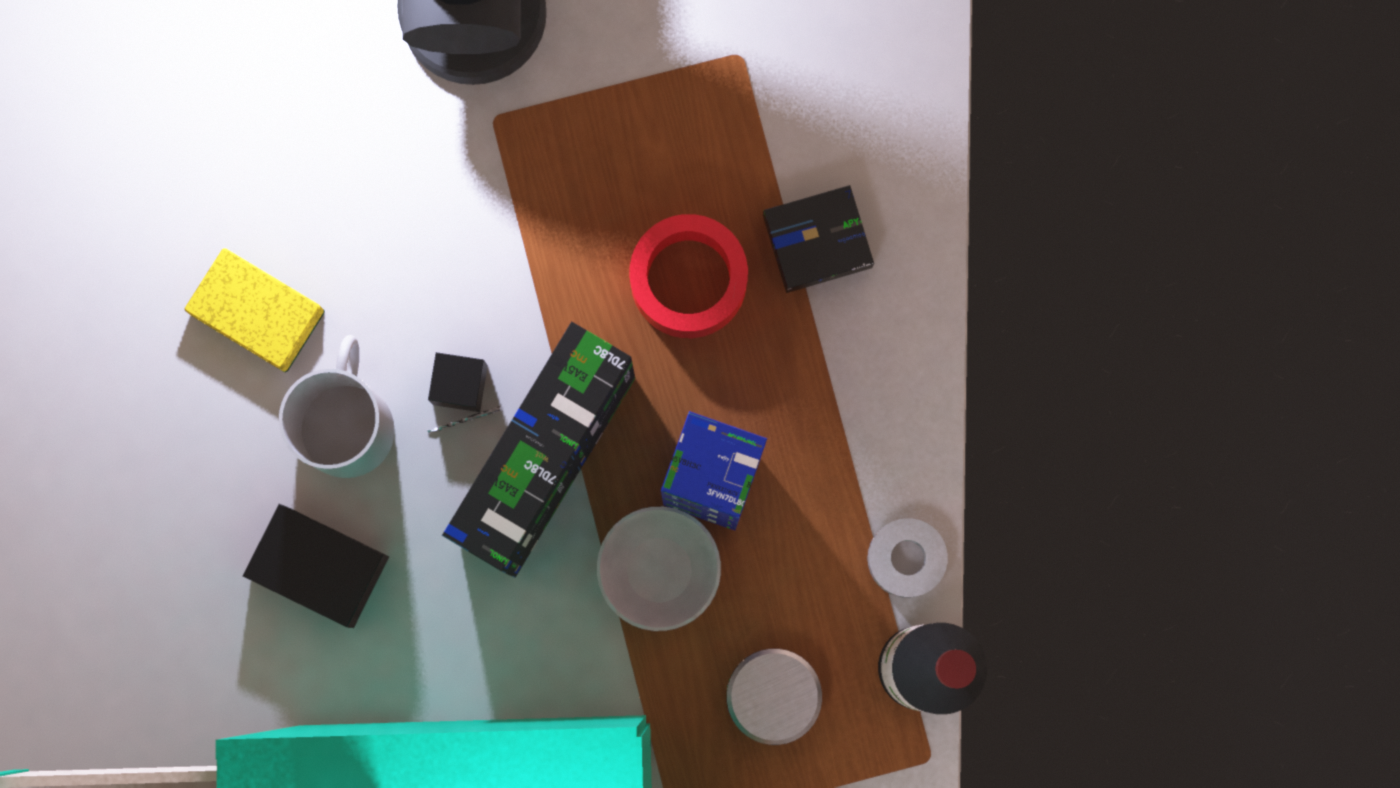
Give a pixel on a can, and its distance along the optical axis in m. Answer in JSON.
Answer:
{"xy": [774, 696], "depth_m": 2.106}

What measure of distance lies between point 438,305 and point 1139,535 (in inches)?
41.02

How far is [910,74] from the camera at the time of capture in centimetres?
220.7

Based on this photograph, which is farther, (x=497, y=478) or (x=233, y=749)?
(x=497, y=478)

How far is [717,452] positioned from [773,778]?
0.342 m

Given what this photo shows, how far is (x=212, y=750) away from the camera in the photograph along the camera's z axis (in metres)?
2.135

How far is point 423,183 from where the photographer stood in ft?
7.198

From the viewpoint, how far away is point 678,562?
215.0 cm

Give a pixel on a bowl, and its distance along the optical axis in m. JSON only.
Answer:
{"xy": [658, 568], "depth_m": 2.149}

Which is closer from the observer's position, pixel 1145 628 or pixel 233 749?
pixel 233 749

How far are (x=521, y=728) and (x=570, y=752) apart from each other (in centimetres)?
7.2

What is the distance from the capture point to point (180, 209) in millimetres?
2190

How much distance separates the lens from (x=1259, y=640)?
9.269 ft

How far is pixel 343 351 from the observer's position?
2.082 m

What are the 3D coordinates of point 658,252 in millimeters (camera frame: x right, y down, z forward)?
(-38, -130, 2180)

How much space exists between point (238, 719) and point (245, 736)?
330 mm

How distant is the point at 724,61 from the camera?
220.6 cm

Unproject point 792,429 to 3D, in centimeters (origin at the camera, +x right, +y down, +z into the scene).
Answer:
(8.5, 3.3, 216.8)

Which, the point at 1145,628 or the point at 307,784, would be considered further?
the point at 1145,628
